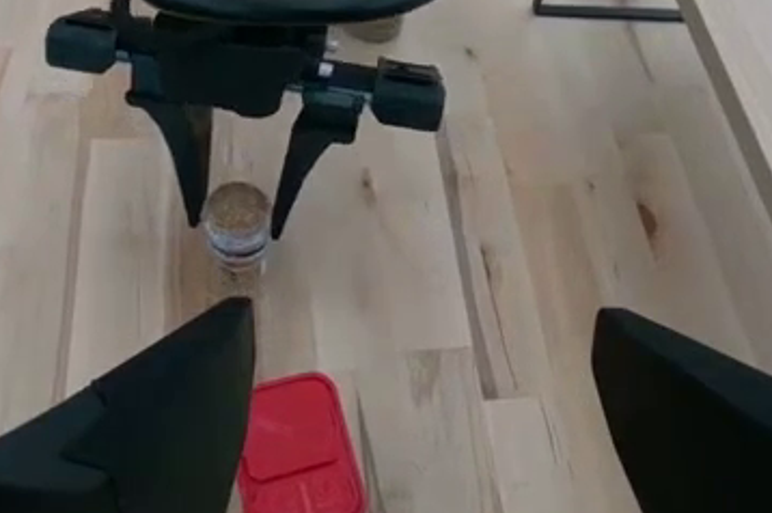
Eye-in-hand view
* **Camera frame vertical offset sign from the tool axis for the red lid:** down
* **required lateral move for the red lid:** left
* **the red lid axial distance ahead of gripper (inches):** 5
